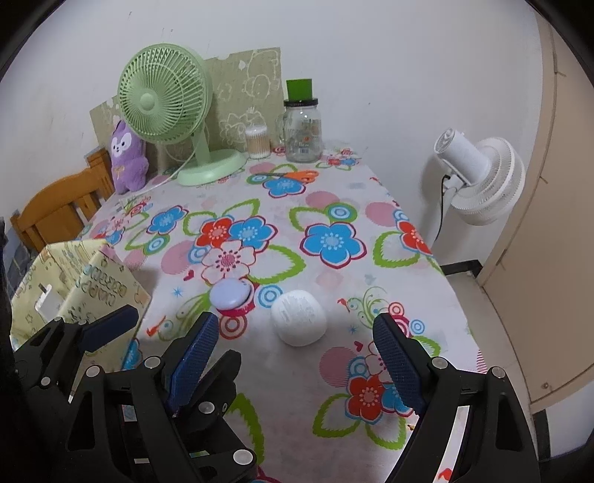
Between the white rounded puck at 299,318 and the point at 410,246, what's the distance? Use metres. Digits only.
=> 0.177
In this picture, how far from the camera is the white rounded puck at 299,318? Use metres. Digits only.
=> 0.188
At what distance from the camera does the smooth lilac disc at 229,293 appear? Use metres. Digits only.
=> 0.225
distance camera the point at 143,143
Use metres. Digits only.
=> 0.451
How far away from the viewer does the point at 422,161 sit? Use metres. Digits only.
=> 0.616
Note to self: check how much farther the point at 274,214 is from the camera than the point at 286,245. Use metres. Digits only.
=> 0.050
